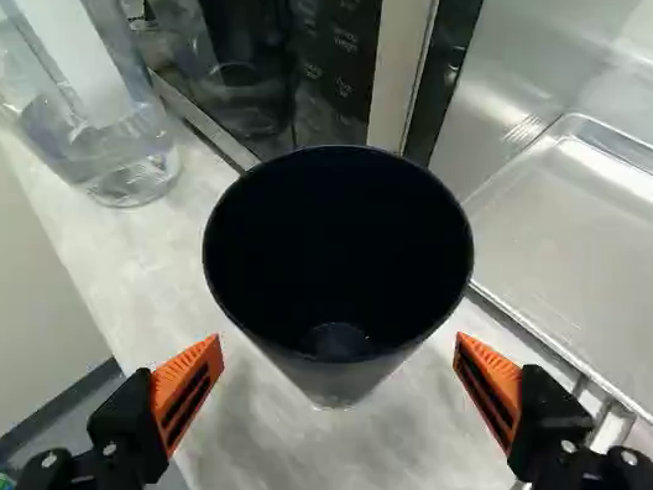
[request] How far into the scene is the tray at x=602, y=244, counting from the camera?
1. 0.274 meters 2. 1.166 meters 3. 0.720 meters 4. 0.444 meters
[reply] 1
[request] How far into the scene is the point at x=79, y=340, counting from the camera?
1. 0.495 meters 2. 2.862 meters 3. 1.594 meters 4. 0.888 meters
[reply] 4
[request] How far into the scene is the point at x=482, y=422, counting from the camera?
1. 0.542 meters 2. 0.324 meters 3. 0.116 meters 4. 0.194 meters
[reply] 4
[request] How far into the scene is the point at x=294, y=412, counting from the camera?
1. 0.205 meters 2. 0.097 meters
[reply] 1
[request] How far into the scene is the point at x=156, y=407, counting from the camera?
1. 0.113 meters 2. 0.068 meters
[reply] 1
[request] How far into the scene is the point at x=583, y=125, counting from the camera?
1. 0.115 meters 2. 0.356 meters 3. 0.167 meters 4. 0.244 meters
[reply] 2
